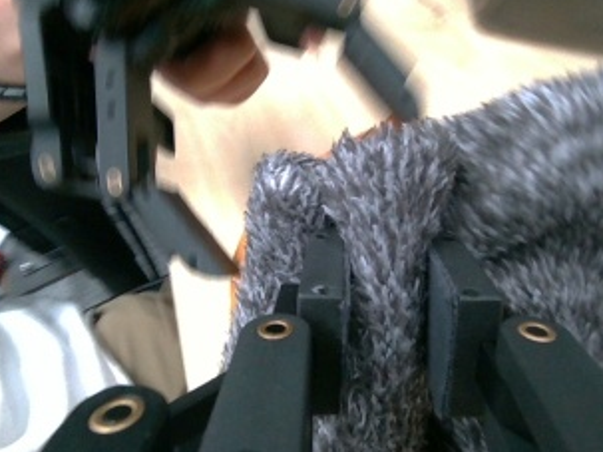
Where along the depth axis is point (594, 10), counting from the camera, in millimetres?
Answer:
Depth: 255 millimetres.
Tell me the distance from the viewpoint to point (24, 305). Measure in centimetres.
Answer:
Looks like 38.8 centimetres.
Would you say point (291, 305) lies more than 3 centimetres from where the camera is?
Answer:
Yes.
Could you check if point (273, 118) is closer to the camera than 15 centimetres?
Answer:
No.
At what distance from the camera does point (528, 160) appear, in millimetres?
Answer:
It's 84 millimetres away.
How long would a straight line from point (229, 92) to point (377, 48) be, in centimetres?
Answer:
It's about 8.5 centimetres.
